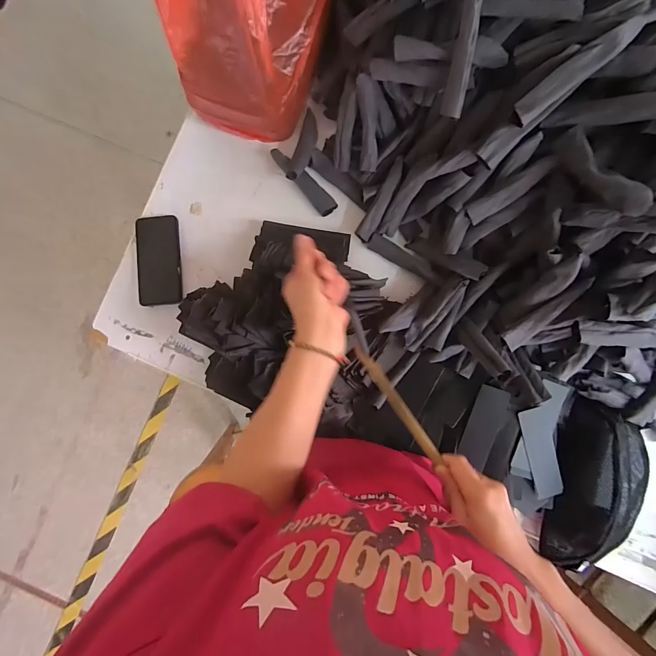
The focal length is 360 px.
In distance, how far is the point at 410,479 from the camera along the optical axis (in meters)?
0.440

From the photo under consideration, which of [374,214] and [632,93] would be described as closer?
[632,93]

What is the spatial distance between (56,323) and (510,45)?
69.05 inches

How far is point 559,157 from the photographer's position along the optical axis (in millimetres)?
487

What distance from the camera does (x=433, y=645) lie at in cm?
21.2

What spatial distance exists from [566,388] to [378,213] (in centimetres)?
42.8

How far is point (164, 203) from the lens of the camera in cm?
68.4

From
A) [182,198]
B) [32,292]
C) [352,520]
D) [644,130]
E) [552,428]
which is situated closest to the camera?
[352,520]

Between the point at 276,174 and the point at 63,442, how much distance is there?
1.497 meters

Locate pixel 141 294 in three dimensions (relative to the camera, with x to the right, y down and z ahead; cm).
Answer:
(-34.4, -6.2, 66.7)

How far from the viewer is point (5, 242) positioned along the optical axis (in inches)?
73.69

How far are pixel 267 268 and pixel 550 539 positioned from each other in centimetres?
67.2

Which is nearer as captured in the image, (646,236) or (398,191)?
(646,236)

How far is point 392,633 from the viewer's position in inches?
8.45

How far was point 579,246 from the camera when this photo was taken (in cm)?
50.8

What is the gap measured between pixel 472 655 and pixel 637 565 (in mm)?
680

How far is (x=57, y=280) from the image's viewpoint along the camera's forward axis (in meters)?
1.460

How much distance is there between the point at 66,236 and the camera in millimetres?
1454

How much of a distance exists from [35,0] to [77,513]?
6.852 feet

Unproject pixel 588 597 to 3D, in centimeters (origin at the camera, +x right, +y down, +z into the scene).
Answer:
(83.1, 86.1, 115.5)

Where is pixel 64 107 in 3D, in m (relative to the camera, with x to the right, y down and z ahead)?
(-1.191, -0.998, 1.636)

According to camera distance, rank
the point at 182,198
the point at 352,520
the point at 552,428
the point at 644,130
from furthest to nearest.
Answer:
the point at 182,198 > the point at 552,428 > the point at 644,130 > the point at 352,520
